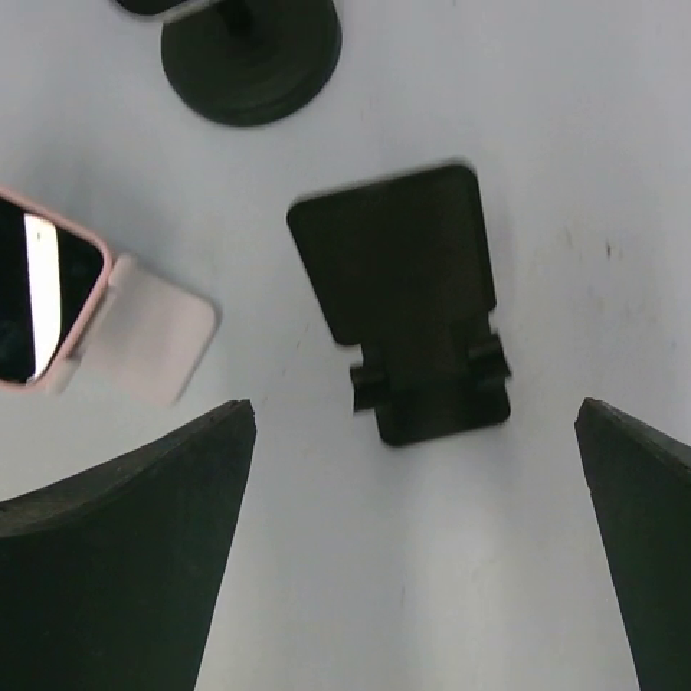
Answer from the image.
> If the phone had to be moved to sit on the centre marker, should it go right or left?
right
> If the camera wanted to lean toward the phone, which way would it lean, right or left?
left
